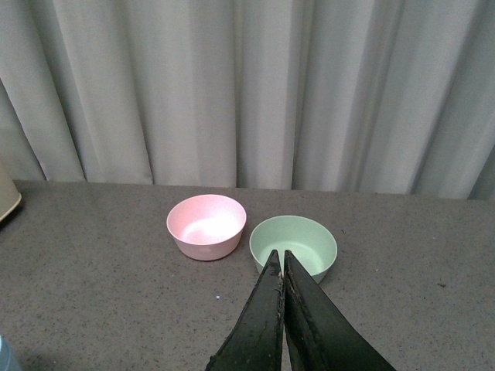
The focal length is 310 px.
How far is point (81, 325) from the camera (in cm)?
36.7
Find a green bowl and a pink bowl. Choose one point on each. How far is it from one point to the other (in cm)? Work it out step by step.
Green bowl: at (294, 243), depth ≈ 47.5 cm
Pink bowl: at (206, 225), depth ≈ 52.2 cm
Gap in the image plane ≈ 14.3 cm
Depth gap = 52.2 − 47.5 = 4.7 cm
Distance = √(gap in the image plane² + depth gap²) = √(14.3² + 4.7²) = 15.1 cm
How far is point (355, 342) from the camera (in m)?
0.063
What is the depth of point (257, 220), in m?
0.540
